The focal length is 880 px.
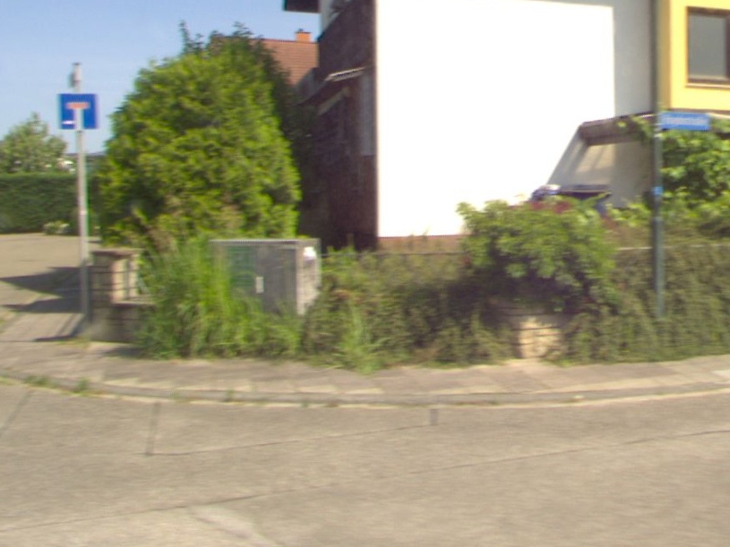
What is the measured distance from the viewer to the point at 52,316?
14.6 meters

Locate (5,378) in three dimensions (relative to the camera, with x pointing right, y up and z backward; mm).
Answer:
(-3158, -878, -8825)

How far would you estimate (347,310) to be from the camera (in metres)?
8.82

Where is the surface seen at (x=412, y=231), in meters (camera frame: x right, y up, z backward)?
(0.82, 0.68, -14.97)

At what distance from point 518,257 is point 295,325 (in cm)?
235

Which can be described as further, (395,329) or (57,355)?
(57,355)

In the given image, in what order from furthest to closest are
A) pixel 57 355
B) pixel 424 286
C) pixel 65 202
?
pixel 65 202
pixel 57 355
pixel 424 286

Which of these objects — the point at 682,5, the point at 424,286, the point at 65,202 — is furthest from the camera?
the point at 65,202

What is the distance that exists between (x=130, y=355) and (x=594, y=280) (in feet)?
16.1

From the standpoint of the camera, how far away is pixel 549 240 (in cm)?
777

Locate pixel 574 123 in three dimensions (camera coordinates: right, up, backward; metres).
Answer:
(3.77, 2.60, -15.39)

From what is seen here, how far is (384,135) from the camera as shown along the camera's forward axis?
1476cm

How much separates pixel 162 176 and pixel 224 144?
3.30ft

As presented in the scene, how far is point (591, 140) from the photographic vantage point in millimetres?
15348

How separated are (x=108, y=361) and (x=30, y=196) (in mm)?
63328

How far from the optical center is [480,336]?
788 cm

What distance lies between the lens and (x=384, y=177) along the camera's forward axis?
48.7 ft

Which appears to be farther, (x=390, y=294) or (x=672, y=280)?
(x=390, y=294)

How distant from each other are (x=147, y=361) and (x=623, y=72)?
33.4 ft

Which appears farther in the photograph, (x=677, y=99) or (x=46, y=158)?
(x=46, y=158)

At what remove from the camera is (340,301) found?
352 inches

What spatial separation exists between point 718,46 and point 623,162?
3.80m

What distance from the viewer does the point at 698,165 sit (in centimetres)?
1266
